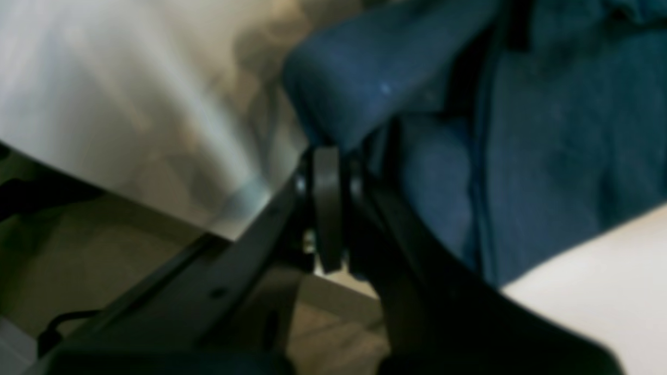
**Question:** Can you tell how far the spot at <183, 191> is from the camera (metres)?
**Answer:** Approx. 0.147 m.

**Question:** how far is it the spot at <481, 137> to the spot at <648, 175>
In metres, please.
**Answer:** Approx. 0.076 m.

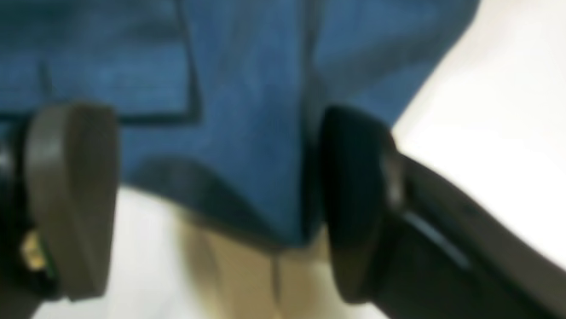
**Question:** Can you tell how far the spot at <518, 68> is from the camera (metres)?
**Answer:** Approx. 0.135 m.

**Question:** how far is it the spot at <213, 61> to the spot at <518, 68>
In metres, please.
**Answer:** Approx. 0.082 m.

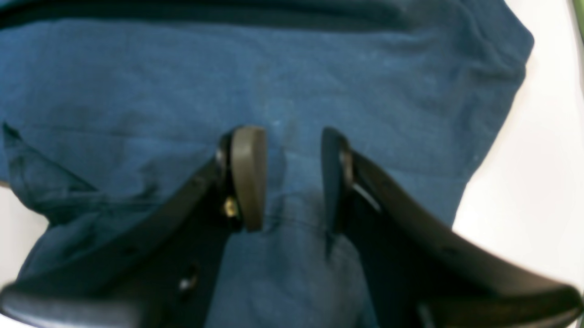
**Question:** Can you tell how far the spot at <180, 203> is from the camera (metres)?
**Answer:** Approx. 0.073 m.

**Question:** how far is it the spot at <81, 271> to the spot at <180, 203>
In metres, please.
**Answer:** Approx. 0.027 m.

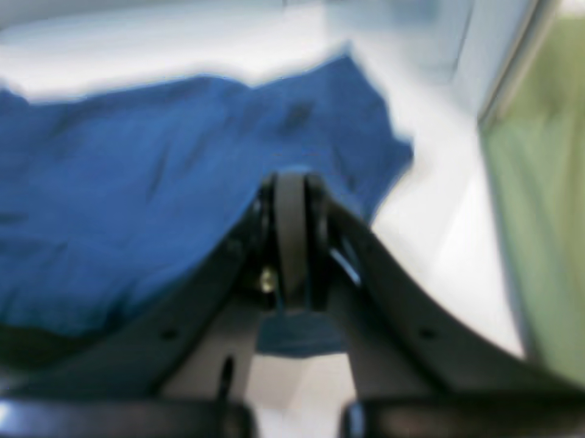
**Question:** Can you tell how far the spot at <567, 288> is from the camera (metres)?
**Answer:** Approx. 0.275 m.

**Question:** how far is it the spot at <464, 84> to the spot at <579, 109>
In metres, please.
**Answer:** Approx. 0.129 m.

